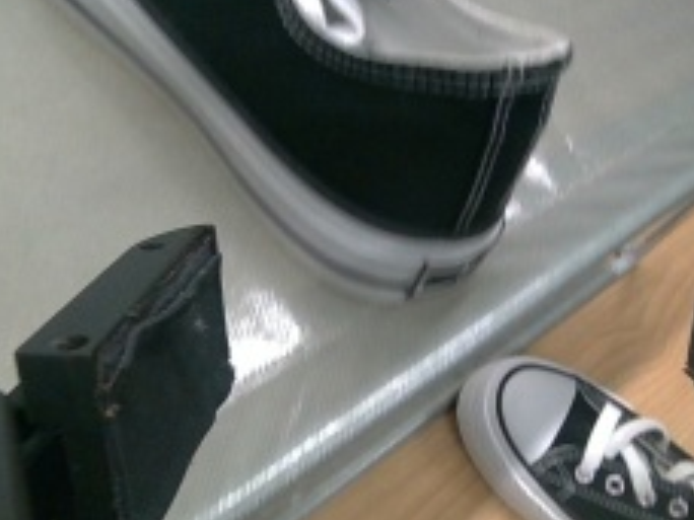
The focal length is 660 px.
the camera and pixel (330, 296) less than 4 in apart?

no

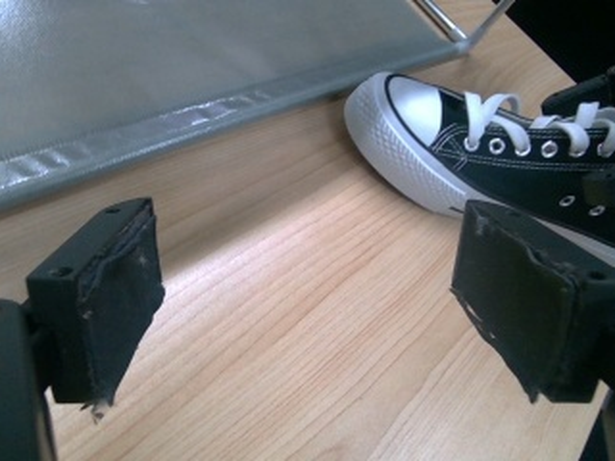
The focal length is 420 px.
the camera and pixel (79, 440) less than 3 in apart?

no

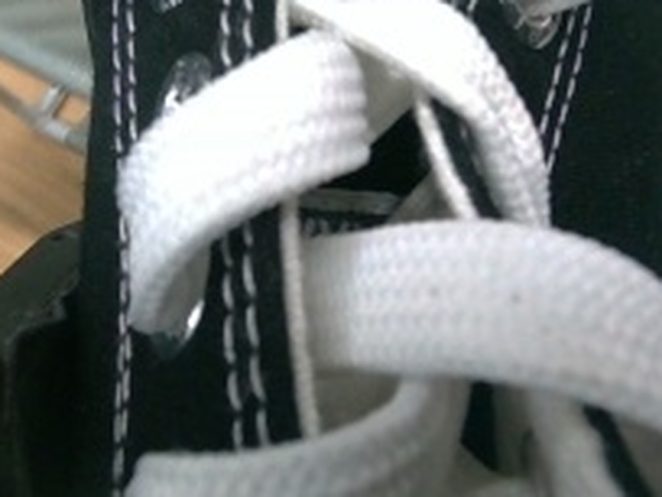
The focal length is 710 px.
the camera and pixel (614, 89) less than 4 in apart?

yes

